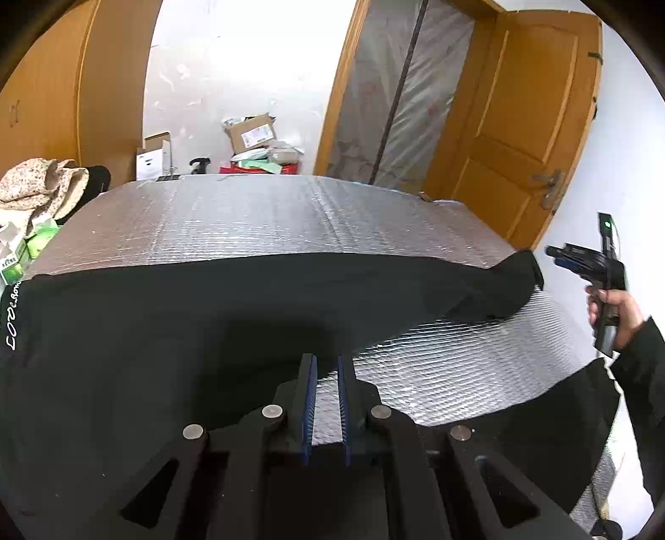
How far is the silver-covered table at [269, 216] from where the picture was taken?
357 mm.
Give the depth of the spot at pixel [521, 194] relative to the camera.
882 mm.
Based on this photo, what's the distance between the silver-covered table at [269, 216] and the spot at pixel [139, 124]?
1226 mm.
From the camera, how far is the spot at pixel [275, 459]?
60 mm.
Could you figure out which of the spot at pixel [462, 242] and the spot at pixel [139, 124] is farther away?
The spot at pixel [139, 124].
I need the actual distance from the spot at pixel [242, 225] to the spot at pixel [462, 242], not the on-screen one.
387 mm.
